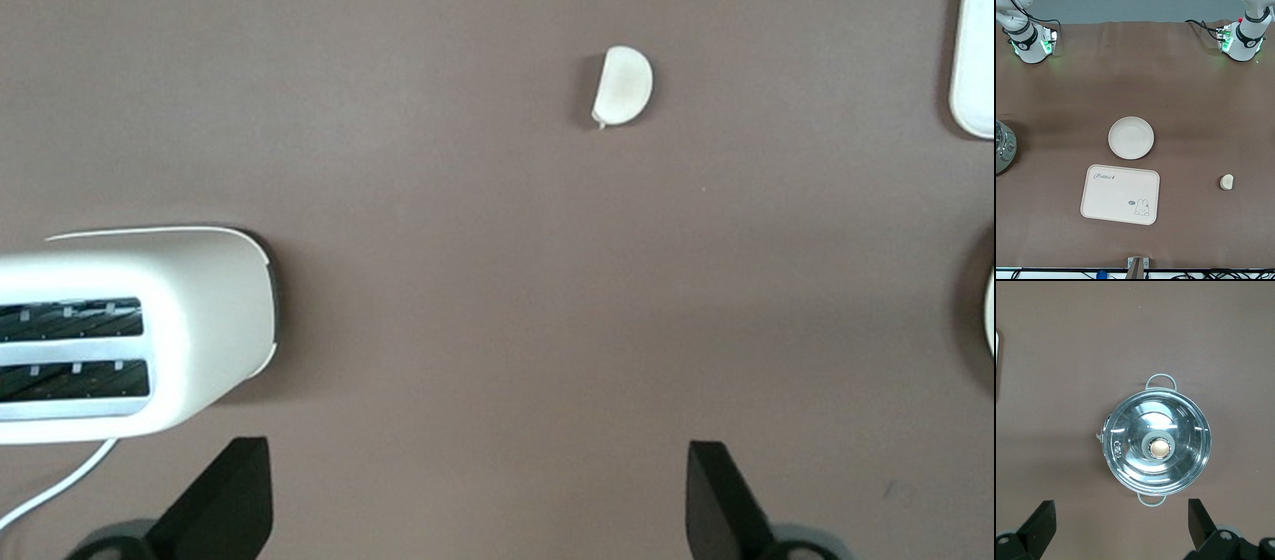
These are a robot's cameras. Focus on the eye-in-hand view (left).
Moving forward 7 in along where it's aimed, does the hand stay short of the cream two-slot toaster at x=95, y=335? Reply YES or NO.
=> YES
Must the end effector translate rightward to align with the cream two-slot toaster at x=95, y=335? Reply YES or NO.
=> NO
